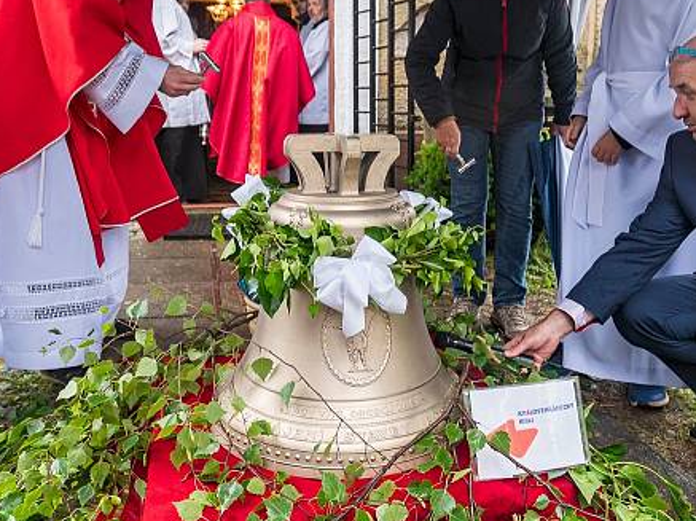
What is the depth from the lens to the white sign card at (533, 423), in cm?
140.0
